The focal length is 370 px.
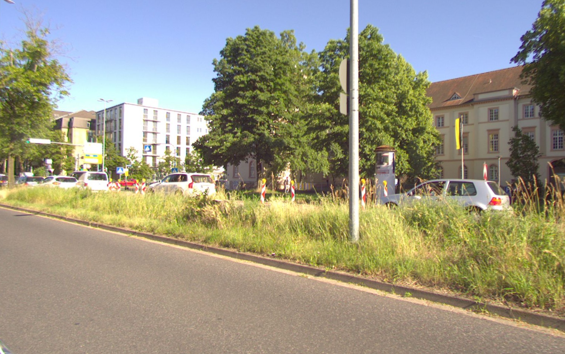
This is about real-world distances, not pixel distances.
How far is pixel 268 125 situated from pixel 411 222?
105 feet

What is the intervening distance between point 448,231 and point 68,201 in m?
14.8

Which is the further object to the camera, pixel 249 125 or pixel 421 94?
pixel 421 94

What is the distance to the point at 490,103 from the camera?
49.6m

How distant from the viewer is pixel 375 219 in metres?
6.20

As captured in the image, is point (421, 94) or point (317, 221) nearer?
point (317, 221)

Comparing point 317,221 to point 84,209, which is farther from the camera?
point 84,209

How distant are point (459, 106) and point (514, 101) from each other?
23.4 feet

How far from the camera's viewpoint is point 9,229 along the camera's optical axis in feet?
36.3

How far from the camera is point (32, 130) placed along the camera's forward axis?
74.0 ft

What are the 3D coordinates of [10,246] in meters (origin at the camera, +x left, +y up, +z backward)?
(5.88, -1.47, -8.18)

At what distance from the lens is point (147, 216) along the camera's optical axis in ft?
33.9

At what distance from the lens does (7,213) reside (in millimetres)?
16029

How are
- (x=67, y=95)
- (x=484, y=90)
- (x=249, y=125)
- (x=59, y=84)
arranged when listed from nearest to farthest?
(x=59, y=84), (x=67, y=95), (x=249, y=125), (x=484, y=90)

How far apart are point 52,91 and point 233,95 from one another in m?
16.3

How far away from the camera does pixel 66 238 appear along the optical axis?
928 centimetres

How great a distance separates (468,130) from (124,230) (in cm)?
5350

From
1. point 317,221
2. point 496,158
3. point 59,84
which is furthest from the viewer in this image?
point 496,158

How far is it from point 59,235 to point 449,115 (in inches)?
2182

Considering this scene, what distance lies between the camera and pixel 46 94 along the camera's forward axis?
24.7 m

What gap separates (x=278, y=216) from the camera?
7.68m

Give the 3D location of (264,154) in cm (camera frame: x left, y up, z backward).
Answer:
(165, 209, -3426)

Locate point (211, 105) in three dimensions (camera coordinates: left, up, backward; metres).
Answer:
(7.08, 6.99, -37.08)
